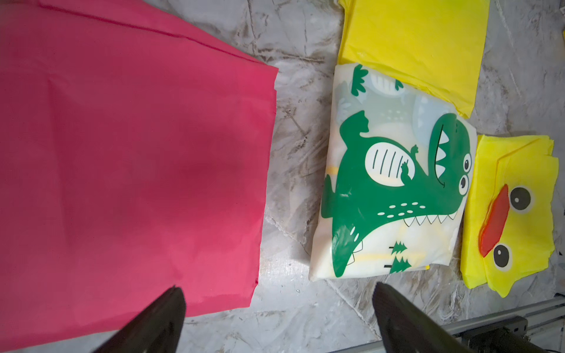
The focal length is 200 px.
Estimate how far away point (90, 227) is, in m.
0.125
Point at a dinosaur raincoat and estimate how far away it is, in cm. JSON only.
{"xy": [392, 184], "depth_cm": 21.0}
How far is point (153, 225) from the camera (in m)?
0.139
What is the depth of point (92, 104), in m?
0.120
